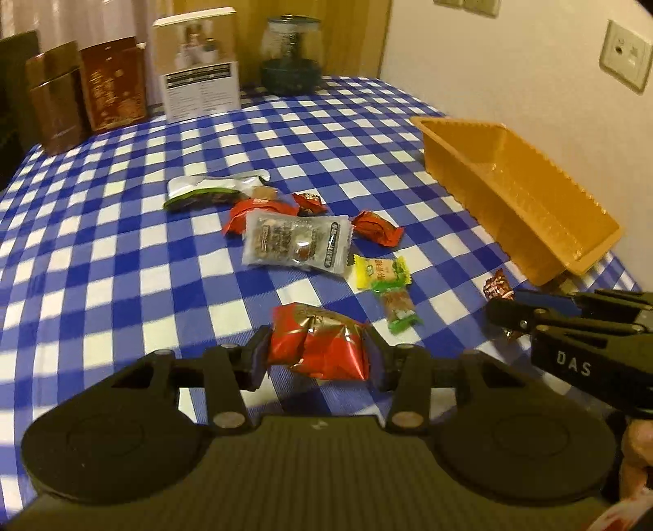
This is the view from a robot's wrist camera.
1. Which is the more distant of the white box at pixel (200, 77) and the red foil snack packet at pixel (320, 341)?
white box
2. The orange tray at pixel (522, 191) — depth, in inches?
14.8
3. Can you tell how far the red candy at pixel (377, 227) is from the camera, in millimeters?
268
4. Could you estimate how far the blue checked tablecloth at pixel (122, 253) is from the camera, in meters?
0.243
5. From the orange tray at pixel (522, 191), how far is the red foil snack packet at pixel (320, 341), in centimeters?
41.3
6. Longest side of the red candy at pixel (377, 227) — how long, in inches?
1.8
